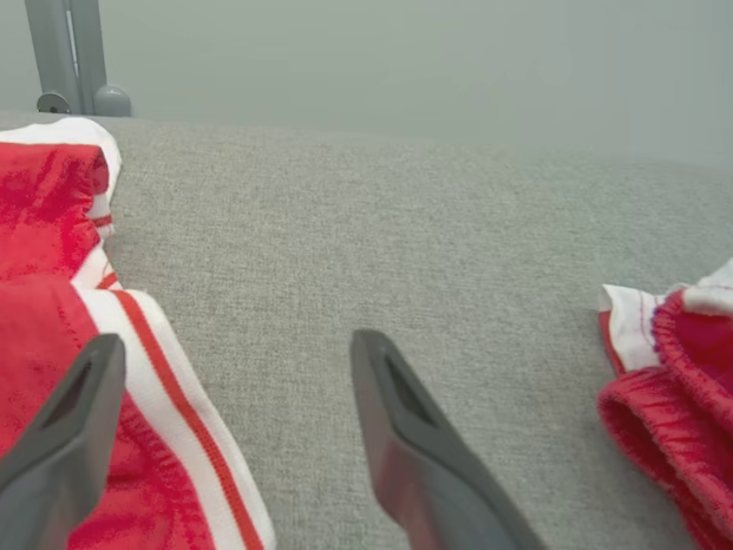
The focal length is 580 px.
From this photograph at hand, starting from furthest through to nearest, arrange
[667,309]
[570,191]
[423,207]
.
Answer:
[570,191], [423,207], [667,309]

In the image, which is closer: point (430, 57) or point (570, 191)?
point (570, 191)

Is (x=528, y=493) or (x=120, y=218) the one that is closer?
(x=528, y=493)

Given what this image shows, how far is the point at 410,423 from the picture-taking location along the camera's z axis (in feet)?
0.293

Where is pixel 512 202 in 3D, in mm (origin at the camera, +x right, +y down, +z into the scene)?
(65, -33, 298)

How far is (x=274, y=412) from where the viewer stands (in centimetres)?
17.0

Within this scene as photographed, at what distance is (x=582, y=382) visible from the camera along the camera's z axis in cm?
21.0

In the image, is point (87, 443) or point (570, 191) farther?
point (570, 191)

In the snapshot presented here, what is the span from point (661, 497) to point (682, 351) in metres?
0.045

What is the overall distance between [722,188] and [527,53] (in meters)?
0.348

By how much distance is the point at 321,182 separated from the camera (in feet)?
0.932

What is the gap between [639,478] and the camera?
7.29 inches

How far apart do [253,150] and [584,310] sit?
0.558 feet

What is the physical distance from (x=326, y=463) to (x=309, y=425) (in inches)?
0.49

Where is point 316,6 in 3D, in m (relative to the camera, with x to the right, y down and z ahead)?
(-0.049, -0.263, 0.588)

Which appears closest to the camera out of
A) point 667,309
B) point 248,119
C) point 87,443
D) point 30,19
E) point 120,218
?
point 87,443

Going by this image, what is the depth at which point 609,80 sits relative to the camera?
2.263 ft

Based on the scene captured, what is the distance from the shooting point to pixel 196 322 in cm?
18.9

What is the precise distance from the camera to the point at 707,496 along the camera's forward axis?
0.149 meters

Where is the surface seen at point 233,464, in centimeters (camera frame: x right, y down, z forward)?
(-3.3, 4.8, 14.2)

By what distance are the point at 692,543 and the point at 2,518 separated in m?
0.175

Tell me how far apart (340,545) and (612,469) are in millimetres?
85

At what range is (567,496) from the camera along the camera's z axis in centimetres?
17.4
